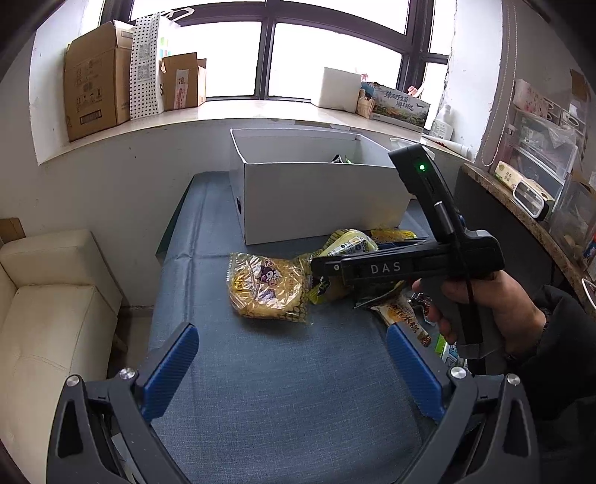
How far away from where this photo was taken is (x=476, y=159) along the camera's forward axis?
59.2cm

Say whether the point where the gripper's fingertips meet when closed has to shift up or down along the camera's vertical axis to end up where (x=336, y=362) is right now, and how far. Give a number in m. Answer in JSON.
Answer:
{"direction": "down", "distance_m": 0.069}

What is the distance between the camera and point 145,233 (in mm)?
567

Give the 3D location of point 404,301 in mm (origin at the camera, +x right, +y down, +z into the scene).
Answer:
(134, 53, 251)

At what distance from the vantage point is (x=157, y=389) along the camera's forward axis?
63 millimetres

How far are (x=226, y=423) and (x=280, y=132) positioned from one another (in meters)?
0.47

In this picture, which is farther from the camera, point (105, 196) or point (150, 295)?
point (150, 295)

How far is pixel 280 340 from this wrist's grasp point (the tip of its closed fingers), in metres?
0.10

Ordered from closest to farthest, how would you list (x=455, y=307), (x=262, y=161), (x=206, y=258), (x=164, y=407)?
(x=164, y=407), (x=455, y=307), (x=206, y=258), (x=262, y=161)

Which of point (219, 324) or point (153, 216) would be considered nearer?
point (219, 324)

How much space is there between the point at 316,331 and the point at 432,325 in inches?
6.10

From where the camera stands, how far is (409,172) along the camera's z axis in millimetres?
146

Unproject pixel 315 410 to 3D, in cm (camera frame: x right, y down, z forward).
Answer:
(1.9, 13.6, 17.1)

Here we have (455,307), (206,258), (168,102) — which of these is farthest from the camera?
(168,102)

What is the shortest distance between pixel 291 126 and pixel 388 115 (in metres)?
0.55

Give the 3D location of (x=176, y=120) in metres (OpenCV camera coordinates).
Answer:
(-0.277, -0.323, 0.415)

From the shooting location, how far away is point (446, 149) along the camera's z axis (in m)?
0.63

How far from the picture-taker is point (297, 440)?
0.15 meters

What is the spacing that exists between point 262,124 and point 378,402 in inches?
21.22

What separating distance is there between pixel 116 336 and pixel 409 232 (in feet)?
3.15

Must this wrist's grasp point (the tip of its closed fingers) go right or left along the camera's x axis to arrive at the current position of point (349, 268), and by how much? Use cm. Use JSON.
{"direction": "right", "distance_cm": 4.3}

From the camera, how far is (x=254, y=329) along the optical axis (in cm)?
22.7

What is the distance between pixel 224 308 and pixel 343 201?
0.704ft

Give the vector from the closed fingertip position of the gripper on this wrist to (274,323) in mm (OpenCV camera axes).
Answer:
(-20, 35, 104)

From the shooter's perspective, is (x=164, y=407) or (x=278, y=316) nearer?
(x=164, y=407)

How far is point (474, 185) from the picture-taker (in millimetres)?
667

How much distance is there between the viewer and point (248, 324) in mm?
230
